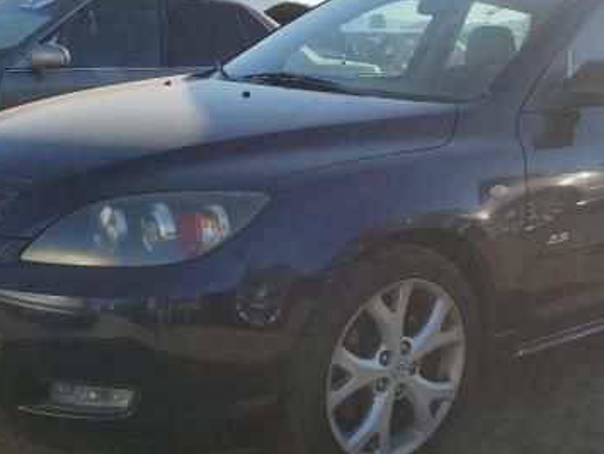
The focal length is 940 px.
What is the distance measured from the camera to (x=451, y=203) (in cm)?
280

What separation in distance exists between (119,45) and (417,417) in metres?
4.02

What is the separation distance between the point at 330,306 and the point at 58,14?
4082 mm

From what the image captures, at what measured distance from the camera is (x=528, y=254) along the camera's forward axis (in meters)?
3.01

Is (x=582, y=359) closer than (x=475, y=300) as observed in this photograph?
No

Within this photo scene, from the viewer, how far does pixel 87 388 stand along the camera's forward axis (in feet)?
8.11

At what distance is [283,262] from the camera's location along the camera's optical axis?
248 cm

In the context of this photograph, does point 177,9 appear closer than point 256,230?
No

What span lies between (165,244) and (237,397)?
447 mm

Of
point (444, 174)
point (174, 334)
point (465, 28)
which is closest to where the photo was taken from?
point (174, 334)

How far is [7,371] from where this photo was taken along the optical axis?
2.46m

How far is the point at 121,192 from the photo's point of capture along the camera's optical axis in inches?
98.7

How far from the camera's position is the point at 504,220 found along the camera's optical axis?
2932mm

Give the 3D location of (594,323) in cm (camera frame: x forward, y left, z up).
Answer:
(341, -108, -36)

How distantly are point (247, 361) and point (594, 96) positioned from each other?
1529 millimetres

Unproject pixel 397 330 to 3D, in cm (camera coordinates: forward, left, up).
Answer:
(277, -28, -31)

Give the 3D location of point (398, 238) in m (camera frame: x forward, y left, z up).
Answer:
(2.74, -0.28, -0.03)

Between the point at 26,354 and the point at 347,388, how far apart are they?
0.88 meters

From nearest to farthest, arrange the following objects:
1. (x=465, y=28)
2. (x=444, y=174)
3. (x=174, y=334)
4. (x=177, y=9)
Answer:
(x=174, y=334), (x=444, y=174), (x=465, y=28), (x=177, y=9)

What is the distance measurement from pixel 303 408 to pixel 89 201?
2.61ft

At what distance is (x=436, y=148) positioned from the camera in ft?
9.35

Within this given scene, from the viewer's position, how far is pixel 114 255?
2432 mm

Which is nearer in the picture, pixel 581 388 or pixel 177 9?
pixel 581 388
